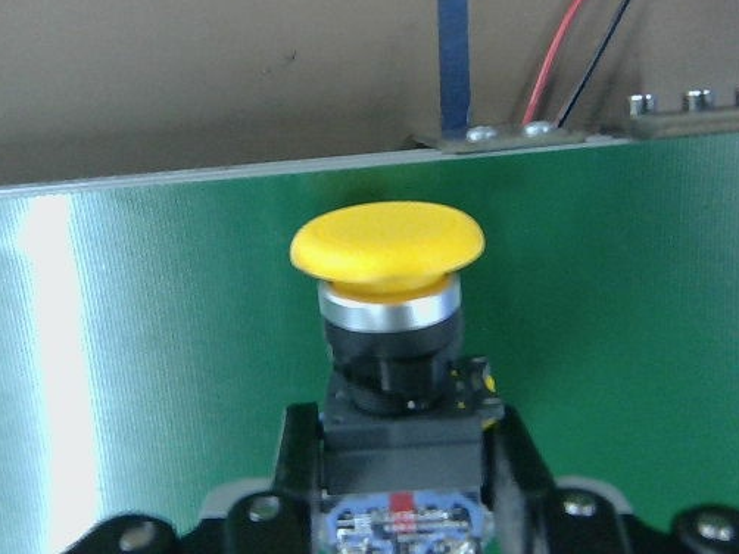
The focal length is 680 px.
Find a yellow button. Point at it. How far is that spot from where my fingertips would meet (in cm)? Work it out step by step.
Where the fingertips would meet: at (400, 447), depth: about 16.0 cm
Yellow button: at (387, 252), depth: about 13.4 cm
Forward = object depth - fingertip depth = 13.4 - 16.0 = -2.6 cm
Right of the fingertips: about -0.4 cm
Down from the fingertips: about -4.7 cm
Distance = sqrt(forward^2 + right^2 + down^2) = sqrt((-2.6)^2 + (-0.4)^2 + (-4.7)^2) = 5.4 cm
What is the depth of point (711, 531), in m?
0.10
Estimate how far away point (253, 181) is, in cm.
16.7
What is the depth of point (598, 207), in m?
0.17
